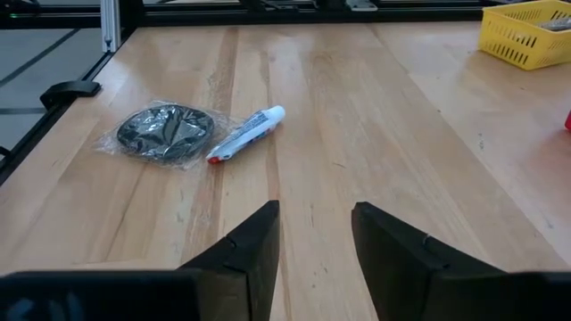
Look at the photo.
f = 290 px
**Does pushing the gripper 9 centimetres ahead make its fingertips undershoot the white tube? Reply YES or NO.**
YES

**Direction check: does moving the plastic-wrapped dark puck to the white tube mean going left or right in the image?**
right

